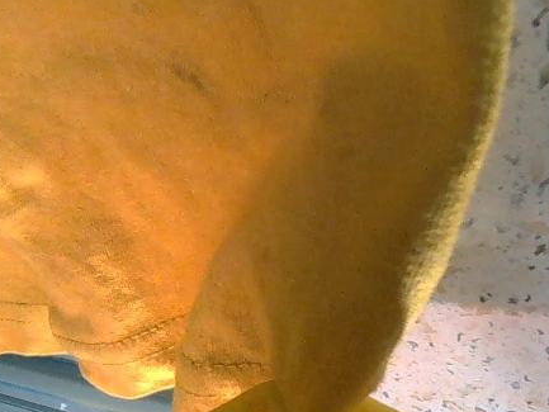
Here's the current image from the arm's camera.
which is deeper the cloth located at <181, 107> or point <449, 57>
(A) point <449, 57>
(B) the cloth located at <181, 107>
B
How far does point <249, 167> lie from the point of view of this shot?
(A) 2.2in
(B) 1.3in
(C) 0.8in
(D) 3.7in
D
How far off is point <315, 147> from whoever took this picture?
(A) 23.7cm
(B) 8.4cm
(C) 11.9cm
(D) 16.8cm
B
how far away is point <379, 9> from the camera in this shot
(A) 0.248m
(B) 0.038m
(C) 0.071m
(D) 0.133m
C
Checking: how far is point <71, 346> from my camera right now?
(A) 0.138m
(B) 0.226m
A
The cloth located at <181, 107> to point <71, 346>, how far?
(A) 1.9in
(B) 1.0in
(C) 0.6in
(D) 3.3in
D
